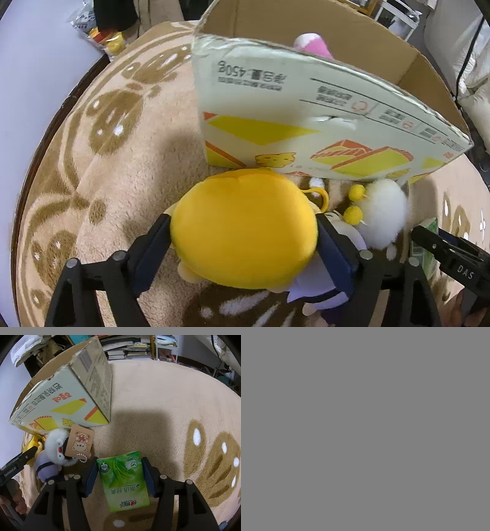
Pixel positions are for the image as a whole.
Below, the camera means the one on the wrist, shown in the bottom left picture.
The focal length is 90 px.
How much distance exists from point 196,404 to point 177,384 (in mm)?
60

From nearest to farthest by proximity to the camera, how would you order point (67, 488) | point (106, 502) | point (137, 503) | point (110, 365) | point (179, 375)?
point (67, 488) → point (137, 503) → point (106, 502) → point (179, 375) → point (110, 365)

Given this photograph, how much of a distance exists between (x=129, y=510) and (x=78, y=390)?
16.9 centimetres

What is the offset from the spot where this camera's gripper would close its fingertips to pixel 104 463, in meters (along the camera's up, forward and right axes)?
(0.003, -0.026, -0.019)

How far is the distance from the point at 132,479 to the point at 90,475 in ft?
0.15

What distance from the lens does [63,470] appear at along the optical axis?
14.9 cm

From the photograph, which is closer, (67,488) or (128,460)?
(67,488)

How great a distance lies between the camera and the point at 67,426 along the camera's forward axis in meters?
0.14

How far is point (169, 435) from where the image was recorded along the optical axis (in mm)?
125

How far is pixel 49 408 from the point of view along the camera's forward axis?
9.0cm

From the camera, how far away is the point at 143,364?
0.618ft

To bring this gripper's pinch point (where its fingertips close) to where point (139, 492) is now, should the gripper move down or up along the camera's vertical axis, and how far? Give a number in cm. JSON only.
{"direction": "down", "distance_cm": 2.9}

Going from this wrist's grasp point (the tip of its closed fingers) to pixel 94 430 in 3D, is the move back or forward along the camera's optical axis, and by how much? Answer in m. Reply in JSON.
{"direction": "forward", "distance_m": 0.025}

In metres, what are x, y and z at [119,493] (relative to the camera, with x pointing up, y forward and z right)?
(-0.067, 0.092, -0.001)

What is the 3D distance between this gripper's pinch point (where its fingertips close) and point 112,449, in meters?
0.02

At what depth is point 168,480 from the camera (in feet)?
0.22

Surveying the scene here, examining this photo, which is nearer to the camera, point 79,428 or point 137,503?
point 137,503

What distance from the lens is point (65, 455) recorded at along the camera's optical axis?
0.12m

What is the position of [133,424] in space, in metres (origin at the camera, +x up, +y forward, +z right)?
(0.016, 0.142, 0.020)

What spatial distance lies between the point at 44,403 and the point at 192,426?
21.7 centimetres

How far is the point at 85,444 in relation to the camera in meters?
0.14

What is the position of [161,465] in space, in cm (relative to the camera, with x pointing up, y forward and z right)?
(-4.2, 11.7, 5.8)

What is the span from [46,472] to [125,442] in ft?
0.49

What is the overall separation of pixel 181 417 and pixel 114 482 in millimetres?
140

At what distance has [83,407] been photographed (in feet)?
0.33

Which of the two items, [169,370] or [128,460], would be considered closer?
[128,460]

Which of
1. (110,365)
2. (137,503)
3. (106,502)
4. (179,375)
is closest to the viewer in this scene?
(137,503)
